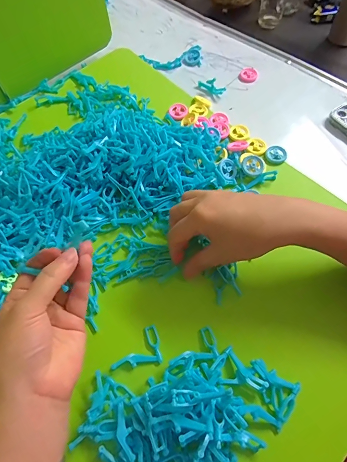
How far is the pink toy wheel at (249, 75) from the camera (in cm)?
51.6
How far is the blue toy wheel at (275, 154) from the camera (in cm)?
41.9
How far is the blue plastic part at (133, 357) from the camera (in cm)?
31.2
